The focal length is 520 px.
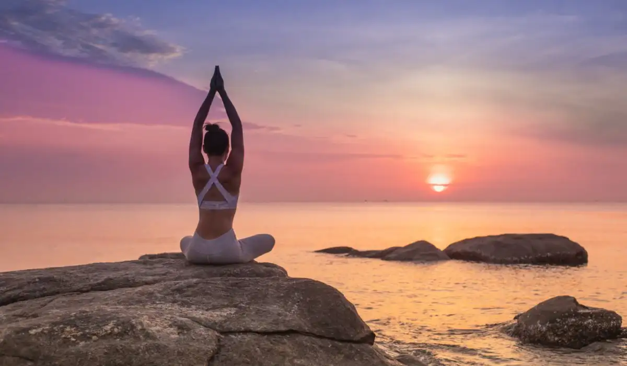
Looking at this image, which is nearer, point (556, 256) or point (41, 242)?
point (556, 256)

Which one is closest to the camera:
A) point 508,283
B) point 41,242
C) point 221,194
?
point 221,194

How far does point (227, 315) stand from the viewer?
6332 mm

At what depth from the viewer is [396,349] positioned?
1291cm

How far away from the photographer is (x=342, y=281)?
81.2ft

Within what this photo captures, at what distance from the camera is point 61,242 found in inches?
1820

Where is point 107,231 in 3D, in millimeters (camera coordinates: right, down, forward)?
(-24554, 5772, 62375)

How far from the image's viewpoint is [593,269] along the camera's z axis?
2862cm

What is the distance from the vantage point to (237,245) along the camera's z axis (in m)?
8.86

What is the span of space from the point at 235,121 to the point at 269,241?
7.32 feet

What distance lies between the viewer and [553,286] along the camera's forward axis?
76.1 ft

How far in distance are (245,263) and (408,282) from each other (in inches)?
658

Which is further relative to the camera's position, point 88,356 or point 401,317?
point 401,317

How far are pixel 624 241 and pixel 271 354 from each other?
5109cm

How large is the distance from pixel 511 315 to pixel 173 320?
1481 cm

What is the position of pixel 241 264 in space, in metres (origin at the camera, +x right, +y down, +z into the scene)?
(-1.24, 1.39, 8.94)

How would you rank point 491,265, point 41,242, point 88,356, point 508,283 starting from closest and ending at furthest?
1. point 88,356
2. point 508,283
3. point 491,265
4. point 41,242

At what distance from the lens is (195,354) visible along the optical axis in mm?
5238

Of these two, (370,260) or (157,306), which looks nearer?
(157,306)

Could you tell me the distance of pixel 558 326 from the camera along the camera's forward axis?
1311 cm

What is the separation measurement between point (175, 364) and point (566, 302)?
473 inches

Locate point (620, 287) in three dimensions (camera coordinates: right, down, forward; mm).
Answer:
(13279, 4509, 22594)

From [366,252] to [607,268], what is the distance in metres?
14.5
